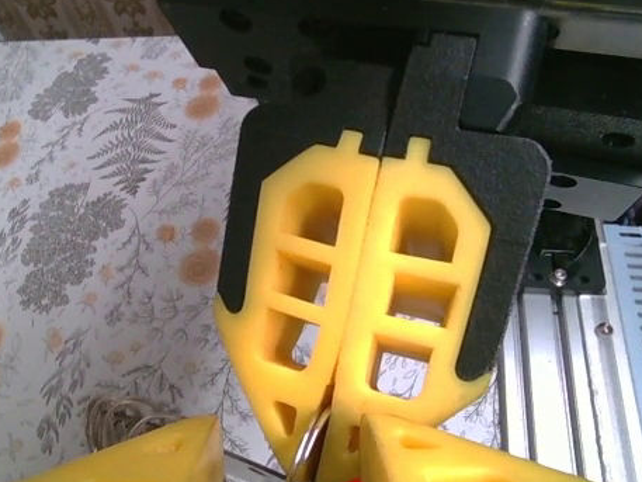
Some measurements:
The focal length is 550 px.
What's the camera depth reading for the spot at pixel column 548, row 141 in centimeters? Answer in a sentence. The depth is 12 cm.
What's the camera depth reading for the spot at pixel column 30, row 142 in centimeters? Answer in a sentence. The depth is 62 cm.
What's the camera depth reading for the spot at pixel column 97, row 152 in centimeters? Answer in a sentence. The depth is 60 cm.
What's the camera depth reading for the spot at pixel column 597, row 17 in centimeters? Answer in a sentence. The depth is 9 cm.
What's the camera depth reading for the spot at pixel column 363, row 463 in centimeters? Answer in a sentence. The depth is 9 cm.
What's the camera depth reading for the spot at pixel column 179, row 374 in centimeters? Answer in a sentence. The depth is 44 cm.
